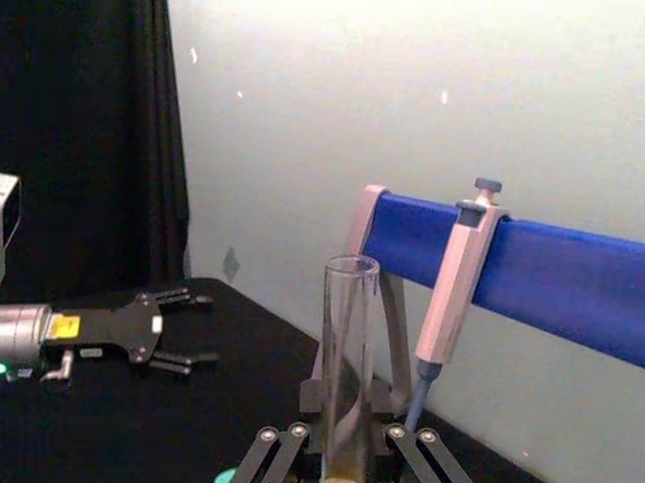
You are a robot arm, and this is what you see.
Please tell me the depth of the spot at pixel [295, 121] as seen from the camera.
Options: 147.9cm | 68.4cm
68.4cm
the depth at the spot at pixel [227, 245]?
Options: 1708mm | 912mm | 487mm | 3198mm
912mm
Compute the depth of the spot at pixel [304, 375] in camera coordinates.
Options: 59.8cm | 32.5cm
59.8cm
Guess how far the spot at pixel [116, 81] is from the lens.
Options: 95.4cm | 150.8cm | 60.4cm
95.4cm
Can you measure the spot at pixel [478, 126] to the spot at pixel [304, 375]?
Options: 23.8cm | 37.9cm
37.9cm
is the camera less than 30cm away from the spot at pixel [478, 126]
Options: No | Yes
No
